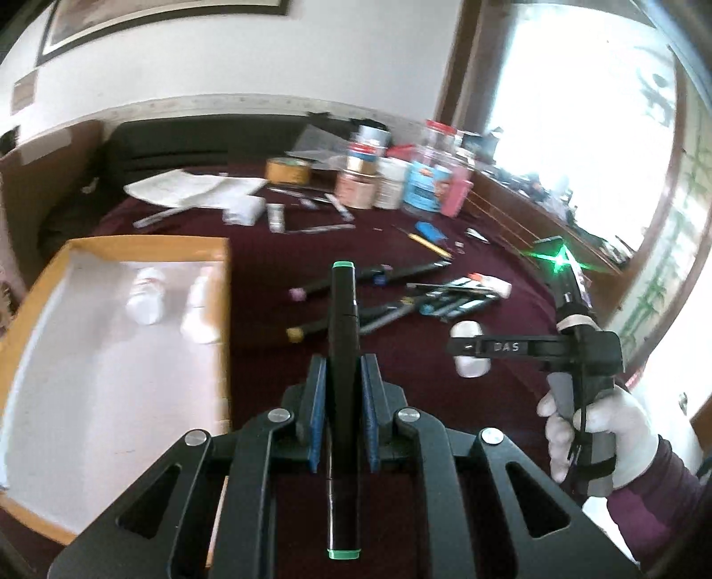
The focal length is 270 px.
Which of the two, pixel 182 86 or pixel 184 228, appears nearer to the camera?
pixel 184 228

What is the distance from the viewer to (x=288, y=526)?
0.413 feet

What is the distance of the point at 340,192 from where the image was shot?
54.2cm

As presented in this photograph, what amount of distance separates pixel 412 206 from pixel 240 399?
54.6 cm

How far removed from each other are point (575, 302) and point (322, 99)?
182.2 centimetres

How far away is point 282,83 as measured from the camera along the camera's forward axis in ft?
4.275

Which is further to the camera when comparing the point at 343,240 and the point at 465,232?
the point at 465,232

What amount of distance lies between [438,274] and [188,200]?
0.468 m

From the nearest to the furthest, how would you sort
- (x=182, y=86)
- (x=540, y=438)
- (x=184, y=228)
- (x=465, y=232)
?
(x=540, y=438) → (x=184, y=228) → (x=465, y=232) → (x=182, y=86)

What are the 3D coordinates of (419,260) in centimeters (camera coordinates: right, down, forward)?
(12.7, -5.4, 44.0)

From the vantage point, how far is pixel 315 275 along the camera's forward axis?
349mm

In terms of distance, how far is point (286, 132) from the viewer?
1350 mm

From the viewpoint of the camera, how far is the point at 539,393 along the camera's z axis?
25.4 centimetres

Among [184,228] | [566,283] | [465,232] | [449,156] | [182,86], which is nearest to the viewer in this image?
[566,283]

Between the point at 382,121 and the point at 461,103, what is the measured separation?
0.571m

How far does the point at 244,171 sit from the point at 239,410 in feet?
2.061

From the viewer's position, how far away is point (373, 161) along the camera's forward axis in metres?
0.505

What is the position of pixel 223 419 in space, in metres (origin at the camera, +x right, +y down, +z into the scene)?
(-0.078, 0.083, 0.155)

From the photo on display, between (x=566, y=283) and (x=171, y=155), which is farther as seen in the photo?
(x=171, y=155)

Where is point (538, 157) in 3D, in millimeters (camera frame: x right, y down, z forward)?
(1053, -727, 1065)

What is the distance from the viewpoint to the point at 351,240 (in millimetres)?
443

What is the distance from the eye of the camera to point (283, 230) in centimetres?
42.2

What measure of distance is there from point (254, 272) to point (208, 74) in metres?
1.656
